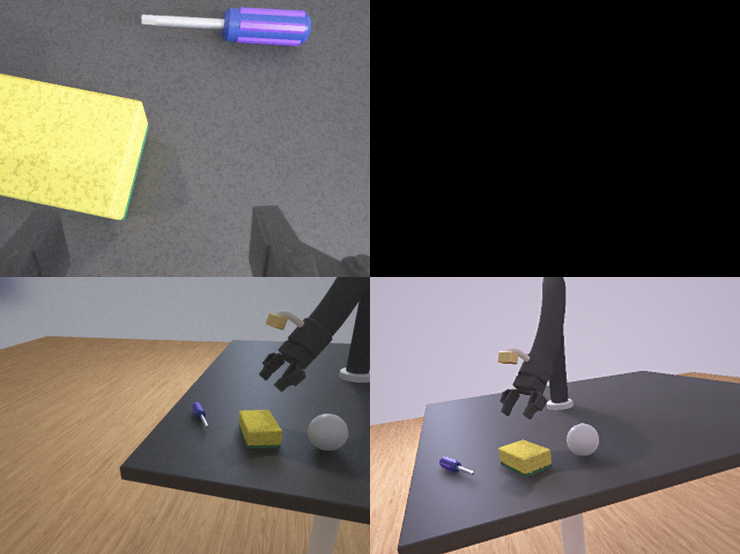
Is the spot at pixel (222, 171) or is the sponge at pixel (43, 144) the farther one from the camera? Answer in a sentence. -> It's the spot at pixel (222, 171).
Estimate how far from the lens the screwdriver at pixel (247, 25) is. Round it. Answer in a sentence. -> I'd say 0.21 m.
What's the depth to the spot at pixel (97, 142)? Round it. Tell me briefly. -> About 0.17 m.
Identify whichever of the spot at pixel (317, 233) and the spot at pixel (110, 204) lies farther from the camera. Answer in a sentence. -> The spot at pixel (317, 233), it's more distant.
